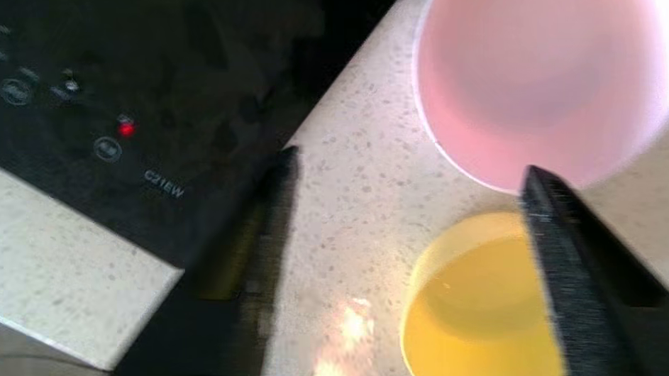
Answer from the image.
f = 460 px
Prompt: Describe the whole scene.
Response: A pink container and a yellow container sit on a pale speckled countertop. To the left is a black panel that looks like an induction cooktop, with a small red light lit and the marking C21EW. Two dark gripper fingers reach in from the bottom of the view, and one overlaps the yellow container.

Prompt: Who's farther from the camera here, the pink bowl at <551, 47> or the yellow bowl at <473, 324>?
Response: The yellow bowl.

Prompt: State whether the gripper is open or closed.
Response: Open.

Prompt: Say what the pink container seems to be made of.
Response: It looks like plastic.

